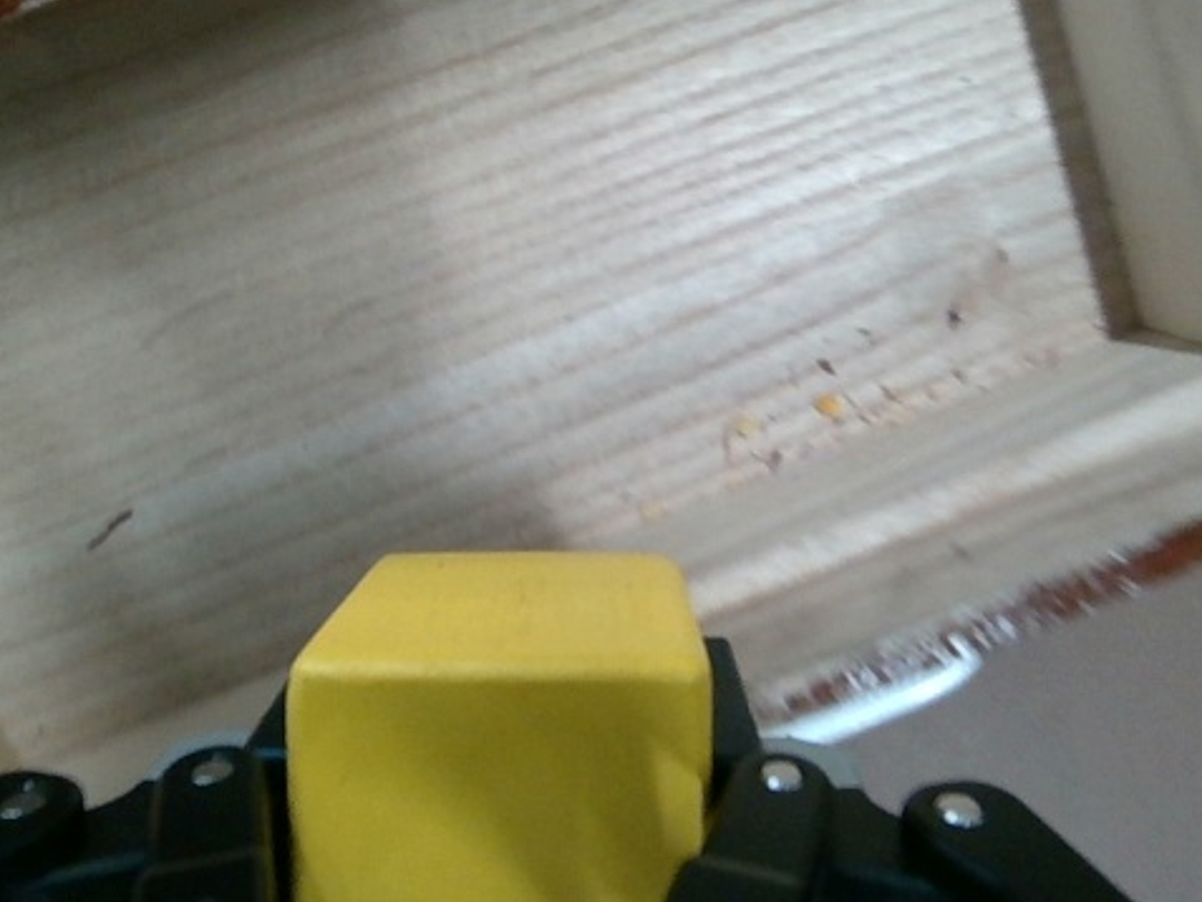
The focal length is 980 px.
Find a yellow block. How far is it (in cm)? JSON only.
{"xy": [500, 709], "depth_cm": 11.3}
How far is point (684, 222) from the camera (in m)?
0.23
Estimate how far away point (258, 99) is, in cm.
21.8
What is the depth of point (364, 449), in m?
0.23
